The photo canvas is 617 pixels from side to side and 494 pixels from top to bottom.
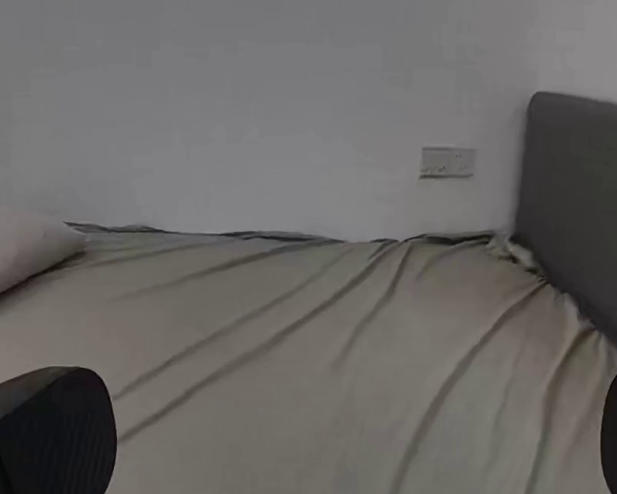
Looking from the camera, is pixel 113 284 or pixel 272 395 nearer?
pixel 272 395

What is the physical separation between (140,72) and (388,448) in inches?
45.77

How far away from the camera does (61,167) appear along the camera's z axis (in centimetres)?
129.6

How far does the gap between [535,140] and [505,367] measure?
0.722 metres

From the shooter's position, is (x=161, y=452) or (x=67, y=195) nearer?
(x=161, y=452)

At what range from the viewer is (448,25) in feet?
3.595

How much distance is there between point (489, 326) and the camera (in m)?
0.914

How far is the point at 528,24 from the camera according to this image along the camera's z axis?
107.2cm

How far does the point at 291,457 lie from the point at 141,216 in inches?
38.82

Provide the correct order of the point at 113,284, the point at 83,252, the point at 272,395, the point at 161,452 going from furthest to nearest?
the point at 83,252 > the point at 113,284 > the point at 272,395 > the point at 161,452

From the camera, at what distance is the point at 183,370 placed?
792mm

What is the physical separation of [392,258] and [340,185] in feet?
0.891

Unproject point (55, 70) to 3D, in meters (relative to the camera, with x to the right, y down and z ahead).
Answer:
(-0.821, -0.516, 1.168)

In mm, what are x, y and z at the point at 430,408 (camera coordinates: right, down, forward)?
(199, 281, 703)

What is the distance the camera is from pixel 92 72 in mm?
1173

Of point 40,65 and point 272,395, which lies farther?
point 40,65

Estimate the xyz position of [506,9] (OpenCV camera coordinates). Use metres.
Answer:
(0.580, -0.686, 1.060)

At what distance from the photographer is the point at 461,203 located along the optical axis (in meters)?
1.328

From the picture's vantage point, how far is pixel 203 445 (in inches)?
24.97

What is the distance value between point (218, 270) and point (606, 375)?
3.112 feet

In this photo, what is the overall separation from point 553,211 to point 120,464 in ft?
3.750

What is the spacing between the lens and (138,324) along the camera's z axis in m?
0.916

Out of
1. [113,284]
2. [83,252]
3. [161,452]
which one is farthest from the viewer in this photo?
[83,252]
